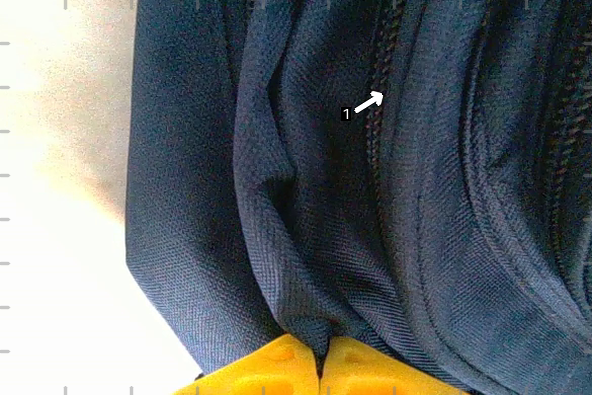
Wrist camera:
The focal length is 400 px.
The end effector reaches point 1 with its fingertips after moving 1.4 cm right, 5.6 cm up and 2.5 cm forward.
